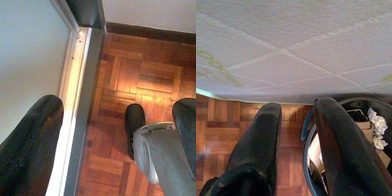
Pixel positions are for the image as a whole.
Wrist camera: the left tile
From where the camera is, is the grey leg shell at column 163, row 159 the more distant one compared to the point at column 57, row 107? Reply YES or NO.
YES
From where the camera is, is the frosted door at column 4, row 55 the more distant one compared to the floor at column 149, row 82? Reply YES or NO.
NO
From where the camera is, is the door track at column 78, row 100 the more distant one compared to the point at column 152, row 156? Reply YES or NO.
YES
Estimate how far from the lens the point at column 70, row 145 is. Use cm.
59.3 cm
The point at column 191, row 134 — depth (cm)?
8.1 cm
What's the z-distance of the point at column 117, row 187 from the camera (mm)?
659 mm
